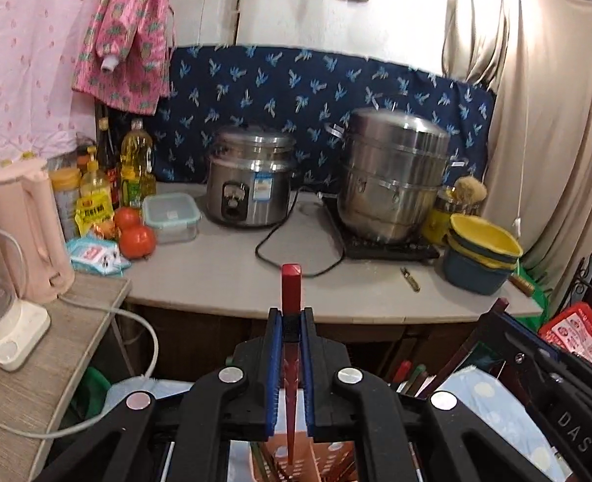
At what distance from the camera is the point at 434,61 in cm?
97.1

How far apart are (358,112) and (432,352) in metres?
0.753

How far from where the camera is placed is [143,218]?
2.248ft

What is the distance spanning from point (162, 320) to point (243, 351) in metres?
0.717

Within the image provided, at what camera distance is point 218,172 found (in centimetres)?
76.5

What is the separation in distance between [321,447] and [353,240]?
0.568m

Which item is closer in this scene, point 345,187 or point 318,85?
point 345,187

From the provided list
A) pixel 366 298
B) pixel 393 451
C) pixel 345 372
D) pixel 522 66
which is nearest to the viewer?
pixel 393 451

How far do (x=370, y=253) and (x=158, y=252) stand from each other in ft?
1.740

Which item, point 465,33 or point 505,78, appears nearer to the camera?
point 505,78

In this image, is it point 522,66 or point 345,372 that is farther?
point 522,66

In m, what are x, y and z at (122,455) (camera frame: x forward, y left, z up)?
(0.044, 0.037, -0.046)

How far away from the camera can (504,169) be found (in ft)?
2.879

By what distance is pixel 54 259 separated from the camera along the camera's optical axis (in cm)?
37.4

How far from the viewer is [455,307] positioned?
2.107ft

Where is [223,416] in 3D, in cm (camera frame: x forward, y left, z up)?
(6.7, 1.8, -4.5)

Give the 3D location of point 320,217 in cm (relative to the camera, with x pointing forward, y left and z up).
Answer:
(98.6, -8.0, 7.5)

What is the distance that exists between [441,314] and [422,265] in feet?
0.687

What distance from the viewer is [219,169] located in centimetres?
75.9

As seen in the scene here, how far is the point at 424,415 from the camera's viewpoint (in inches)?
2.48

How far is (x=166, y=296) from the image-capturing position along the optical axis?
0.552m

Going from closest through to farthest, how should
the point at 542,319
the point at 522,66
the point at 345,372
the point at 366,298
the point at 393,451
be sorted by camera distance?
1. the point at 393,451
2. the point at 345,372
3. the point at 366,298
4. the point at 522,66
5. the point at 542,319

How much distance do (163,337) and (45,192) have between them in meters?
0.522
